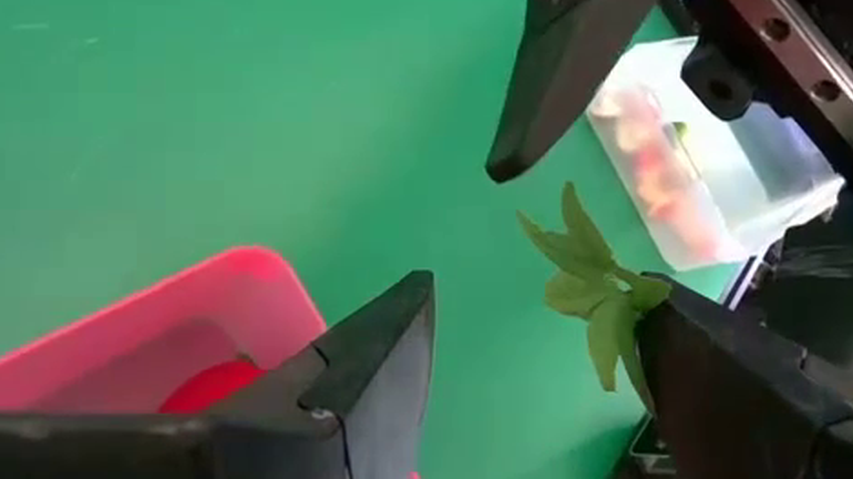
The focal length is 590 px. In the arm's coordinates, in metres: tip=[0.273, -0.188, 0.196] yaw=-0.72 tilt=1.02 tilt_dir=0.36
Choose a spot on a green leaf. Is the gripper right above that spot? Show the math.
Green leaf: at (600, 254)
Spot straight below the gripper: (196, 422)
Gap right in the image ≈ 0.013 m
Gap up in the image ≈ 0.009 m
Image right, in the arm's axes = (cos(yaw), sin(yaw)) = (cos(-0.72), sin(-0.72)) = (0.752, -0.659)
Image up, in the arm's axes = (-sin(yaw), cos(yaw)) = (0.659, 0.752)
Move = gap right × image right + gap up × image up = 0.013 × (0.752, -0.659) + 0.009 × (0.659, 0.752) = (0.016, -0.002) m
Target = tip + move = (0.273, -0.188) + (0.016, -0.002) = (0.289, -0.190) m
Distance to move = √(0.016² + (-0.002)²) = 0.016 m
Lined up (within 0.02 m)? 0.016 < 0.02, so yes
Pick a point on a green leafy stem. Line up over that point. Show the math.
Green leafy stem: at (596, 290)
Spot straight below the gripper: (196, 422)
Gap right in the image ≈ 0.012 m
Gap up in the image ≈ 0.001 m
Image right, in the arm's axes = (cos(yaw), sin(yaw)) = (cos(-0.72), sin(-0.72)) = (0.752, -0.659)
Image up, in the arm's axes = (-sin(yaw), cos(yaw)) = (0.659, 0.752)
Move = gap right × image right + gap up × image up = 0.012 × (0.752, -0.659) + 0.001 × (0.659, 0.752) = (0.010, -0.007) m
Target = tip + move = (0.273, -0.188) + (0.010, -0.007) = (0.283, -0.195) m
Distance to move = √(0.010² + (-0.007)²) = 0.012 m
Already lined up (within 0.02 m)? 0.012 < 0.02, so yes
